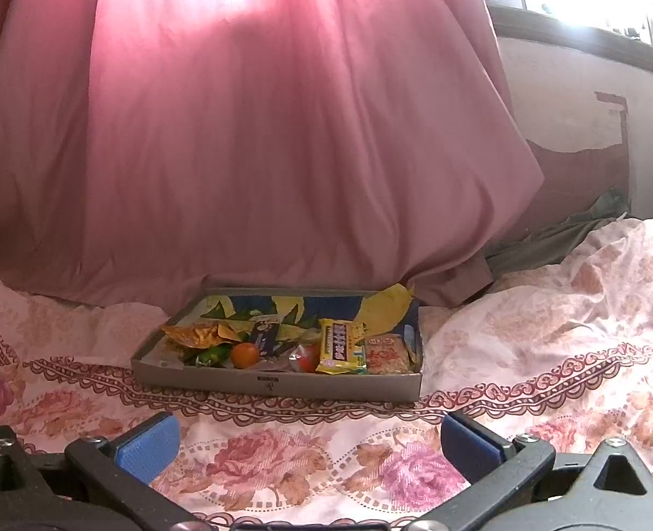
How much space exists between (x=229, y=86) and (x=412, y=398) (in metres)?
0.664

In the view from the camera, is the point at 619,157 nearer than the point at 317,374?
No

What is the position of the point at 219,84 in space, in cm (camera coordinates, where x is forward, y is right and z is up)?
(73.9, -20.7, 36.8)

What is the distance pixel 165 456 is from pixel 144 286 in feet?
2.327

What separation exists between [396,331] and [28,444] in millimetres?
509

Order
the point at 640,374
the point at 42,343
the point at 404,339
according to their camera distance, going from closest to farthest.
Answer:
the point at 640,374 < the point at 404,339 < the point at 42,343

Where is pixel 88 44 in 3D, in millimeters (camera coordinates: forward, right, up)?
(741, -551, 553)

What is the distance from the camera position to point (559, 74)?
719 millimetres

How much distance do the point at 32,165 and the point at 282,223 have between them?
0.646m

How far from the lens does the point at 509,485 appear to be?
66mm

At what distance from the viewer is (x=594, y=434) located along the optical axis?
30.8 cm

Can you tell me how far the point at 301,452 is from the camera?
14.12 inches

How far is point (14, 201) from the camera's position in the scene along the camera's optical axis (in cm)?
78.7

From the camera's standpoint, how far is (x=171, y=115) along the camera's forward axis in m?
0.732

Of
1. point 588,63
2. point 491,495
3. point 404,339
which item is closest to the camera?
point 491,495

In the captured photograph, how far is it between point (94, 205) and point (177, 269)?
24.2 centimetres

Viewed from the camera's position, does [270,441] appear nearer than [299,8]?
Yes

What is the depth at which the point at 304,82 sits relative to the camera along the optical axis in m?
0.643

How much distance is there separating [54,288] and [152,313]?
1.337ft

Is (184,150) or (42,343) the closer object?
(42,343)

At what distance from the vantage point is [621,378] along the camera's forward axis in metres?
0.344

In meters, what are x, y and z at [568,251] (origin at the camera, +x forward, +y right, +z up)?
(0.683, 0.466, 0.040)

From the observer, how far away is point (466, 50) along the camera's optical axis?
1.960ft
